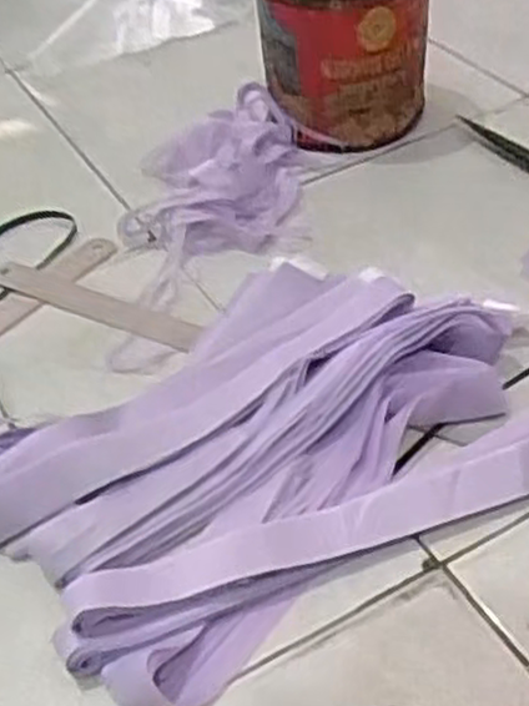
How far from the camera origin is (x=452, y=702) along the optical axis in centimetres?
45.7

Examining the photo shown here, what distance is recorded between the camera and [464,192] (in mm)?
813

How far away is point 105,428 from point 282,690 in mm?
208

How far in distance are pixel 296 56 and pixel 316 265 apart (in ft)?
0.637

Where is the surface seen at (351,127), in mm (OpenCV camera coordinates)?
(78, -199, 840)

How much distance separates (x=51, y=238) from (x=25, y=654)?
0.396 metres

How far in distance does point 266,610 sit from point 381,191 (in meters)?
0.441

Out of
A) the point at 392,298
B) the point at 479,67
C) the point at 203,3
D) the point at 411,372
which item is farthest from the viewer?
the point at 203,3

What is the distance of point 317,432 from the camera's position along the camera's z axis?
0.581 metres

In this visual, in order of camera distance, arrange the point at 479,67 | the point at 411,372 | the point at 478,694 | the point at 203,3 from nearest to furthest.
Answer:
1. the point at 478,694
2. the point at 411,372
3. the point at 479,67
4. the point at 203,3

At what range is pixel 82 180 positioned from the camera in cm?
85.3

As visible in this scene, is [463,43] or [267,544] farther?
[463,43]

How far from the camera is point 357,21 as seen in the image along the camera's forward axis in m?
0.779

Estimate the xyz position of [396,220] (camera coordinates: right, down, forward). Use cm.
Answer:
(11.3, -11.2, 79.6)

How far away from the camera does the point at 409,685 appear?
466 mm

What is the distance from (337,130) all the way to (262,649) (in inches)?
20.11

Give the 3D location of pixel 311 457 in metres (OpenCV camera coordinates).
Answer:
(0.030, 0.066, 0.570)

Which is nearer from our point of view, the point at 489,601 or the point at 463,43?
the point at 489,601

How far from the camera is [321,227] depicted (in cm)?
77.7

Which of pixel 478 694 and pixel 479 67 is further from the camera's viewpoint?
pixel 479 67

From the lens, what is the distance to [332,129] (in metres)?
0.843

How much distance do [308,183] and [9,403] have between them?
338mm

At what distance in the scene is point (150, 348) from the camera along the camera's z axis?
0.681m
